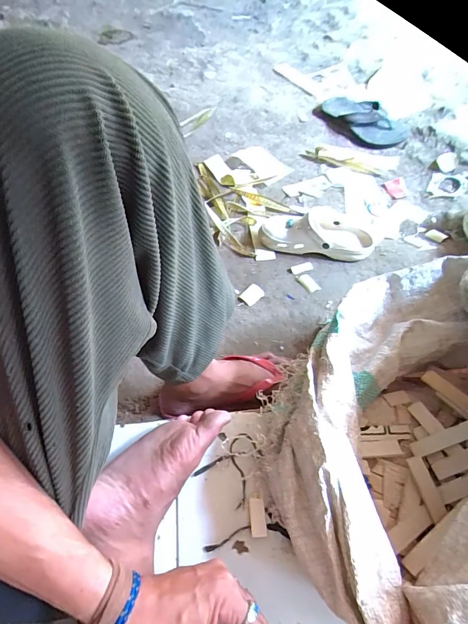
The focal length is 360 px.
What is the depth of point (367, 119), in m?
0.996
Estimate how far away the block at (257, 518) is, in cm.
42.6
